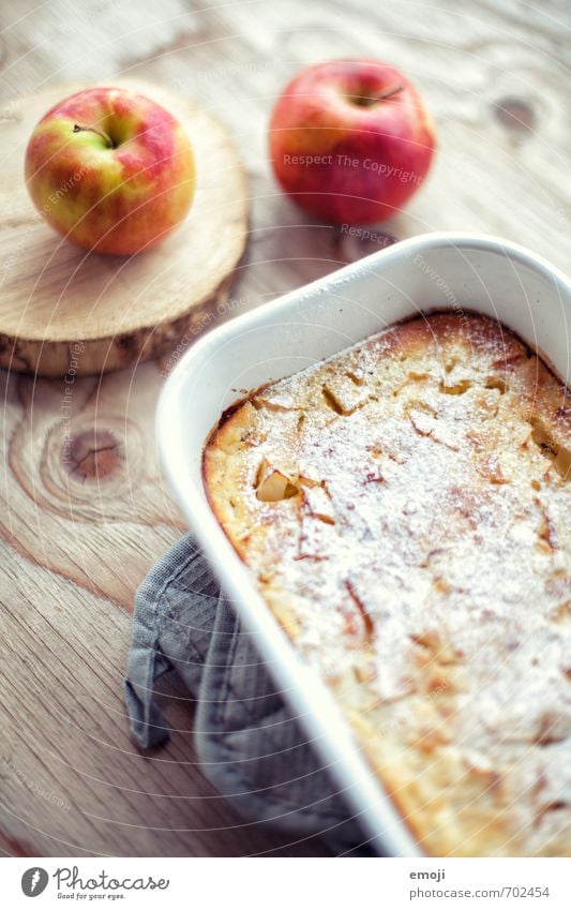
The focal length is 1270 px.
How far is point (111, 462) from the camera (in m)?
0.532
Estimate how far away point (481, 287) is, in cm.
51.1
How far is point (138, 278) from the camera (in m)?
0.551
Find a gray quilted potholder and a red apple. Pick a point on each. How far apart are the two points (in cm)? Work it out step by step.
Gray quilted potholder: at (226, 703), depth ≈ 47.7 cm
Red apple: at (109, 169), depth ≈ 52.7 cm
Offset across the image ≈ 21.8 cm
Depth offset = 52.7 - 47.7 = 5.0 cm
Total distance = √(offset across the image² + depth offset²) = √(21.8² + 5.0²) = 22.4 cm
